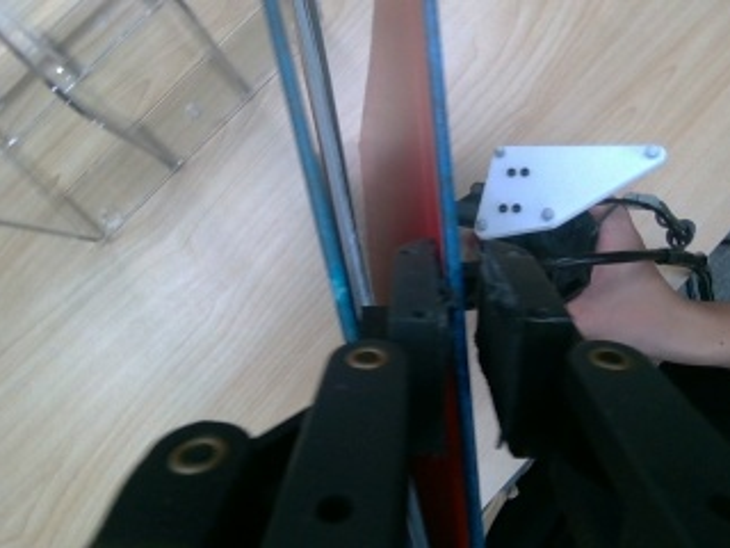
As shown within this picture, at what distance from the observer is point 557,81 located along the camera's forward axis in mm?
382

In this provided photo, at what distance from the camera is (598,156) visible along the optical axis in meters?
0.226

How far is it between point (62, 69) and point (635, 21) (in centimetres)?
42.5

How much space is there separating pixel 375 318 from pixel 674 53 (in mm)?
420

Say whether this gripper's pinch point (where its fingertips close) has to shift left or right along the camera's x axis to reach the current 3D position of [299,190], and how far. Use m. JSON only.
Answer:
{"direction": "left", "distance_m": 0.069}

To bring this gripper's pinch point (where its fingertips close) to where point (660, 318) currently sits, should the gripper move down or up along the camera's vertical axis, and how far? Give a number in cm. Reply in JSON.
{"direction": "down", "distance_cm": 2.5}

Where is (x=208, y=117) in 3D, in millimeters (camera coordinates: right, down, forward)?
(-118, -119, 389)

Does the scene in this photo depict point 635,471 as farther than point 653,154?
No

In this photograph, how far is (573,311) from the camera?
288 millimetres

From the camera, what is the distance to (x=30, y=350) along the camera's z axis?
390mm

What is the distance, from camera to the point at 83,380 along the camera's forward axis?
1.275ft

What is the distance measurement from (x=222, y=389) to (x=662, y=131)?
401 mm

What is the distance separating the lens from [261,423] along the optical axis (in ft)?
1.256

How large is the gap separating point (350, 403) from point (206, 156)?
362 mm

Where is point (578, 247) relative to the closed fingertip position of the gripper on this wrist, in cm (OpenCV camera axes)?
(9.9, -1.7, 15.5)

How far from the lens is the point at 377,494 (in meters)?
0.050

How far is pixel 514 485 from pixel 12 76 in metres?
0.508

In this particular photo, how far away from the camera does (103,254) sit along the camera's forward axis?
15.38 inches

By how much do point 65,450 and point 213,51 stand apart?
1.055ft

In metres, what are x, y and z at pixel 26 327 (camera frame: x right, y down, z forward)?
(-0.251, 0.040, 0.391)

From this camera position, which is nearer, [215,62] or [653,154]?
[653,154]

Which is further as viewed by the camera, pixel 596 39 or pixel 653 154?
pixel 596 39

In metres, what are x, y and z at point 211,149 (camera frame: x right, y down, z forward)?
(-0.116, -0.095, 0.390)

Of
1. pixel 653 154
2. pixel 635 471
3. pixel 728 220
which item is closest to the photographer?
pixel 635 471

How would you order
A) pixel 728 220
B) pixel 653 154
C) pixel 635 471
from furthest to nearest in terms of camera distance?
pixel 728 220 > pixel 653 154 > pixel 635 471

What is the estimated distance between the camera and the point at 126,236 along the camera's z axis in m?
0.390

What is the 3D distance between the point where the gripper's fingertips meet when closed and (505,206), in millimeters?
151
